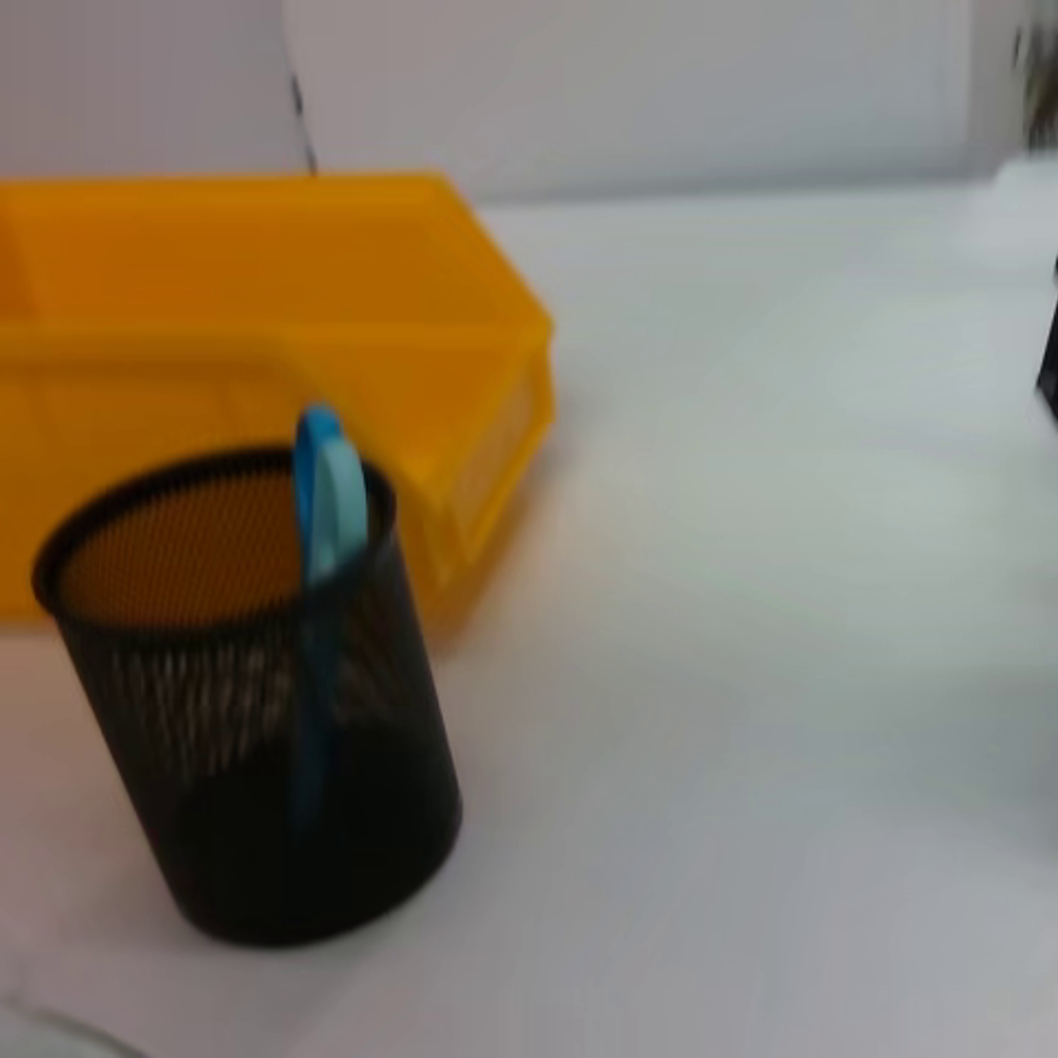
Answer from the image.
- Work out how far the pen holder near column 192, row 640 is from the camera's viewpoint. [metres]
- 0.290 m
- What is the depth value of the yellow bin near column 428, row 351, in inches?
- 21.0 in
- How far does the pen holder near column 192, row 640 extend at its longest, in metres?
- 0.126 m
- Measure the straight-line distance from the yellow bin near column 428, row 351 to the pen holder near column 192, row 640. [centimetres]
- 26.2 cm
